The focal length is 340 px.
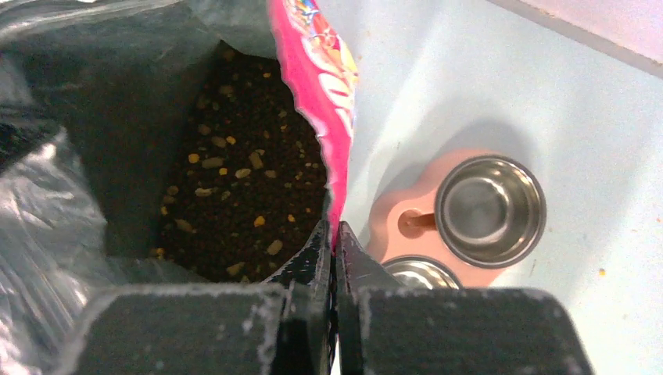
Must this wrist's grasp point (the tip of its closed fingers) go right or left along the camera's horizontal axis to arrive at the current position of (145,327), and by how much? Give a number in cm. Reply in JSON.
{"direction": "left", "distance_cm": 1.7}

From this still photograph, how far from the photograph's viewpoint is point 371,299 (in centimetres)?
3.4

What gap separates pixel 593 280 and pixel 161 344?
0.560 meters

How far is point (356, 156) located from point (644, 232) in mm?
406

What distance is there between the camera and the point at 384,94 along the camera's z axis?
1.469 ft

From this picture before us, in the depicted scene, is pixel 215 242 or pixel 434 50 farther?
pixel 434 50

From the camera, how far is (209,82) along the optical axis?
35.3 centimetres

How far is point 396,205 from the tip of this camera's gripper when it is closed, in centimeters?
25.3

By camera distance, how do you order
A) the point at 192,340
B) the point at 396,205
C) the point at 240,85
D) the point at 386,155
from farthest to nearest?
the point at 386,155 → the point at 396,205 → the point at 240,85 → the point at 192,340

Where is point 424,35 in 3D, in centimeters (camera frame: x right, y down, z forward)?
(12.2, -20.7, 45.5)

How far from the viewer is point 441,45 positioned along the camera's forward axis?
455 millimetres

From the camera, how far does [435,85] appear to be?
45.2 centimetres

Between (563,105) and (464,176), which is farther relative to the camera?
(563,105)

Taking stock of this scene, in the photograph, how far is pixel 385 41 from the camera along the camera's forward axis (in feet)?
1.483

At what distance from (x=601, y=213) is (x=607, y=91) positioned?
0.561ft

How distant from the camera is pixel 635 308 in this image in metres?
0.445

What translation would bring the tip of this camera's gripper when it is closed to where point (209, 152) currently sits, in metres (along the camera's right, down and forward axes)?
(-0.129, -0.055, 0.201)

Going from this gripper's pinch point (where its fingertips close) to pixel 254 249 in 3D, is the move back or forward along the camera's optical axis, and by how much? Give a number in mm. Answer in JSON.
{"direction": "forward", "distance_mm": 189}

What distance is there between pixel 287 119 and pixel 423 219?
7.80 inches

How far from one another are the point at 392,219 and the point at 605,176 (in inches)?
12.37

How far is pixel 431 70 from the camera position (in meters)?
0.453

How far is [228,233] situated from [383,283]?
0.288 meters

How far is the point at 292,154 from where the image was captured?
13.94 inches

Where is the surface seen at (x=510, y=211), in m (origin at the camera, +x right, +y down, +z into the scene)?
(0.223, 0.030, 0.423)

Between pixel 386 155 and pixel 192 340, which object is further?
pixel 386 155

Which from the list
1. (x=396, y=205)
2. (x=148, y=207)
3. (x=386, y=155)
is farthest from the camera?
(x=386, y=155)

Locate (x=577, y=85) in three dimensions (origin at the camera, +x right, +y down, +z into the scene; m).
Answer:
(0.336, -0.142, 0.461)
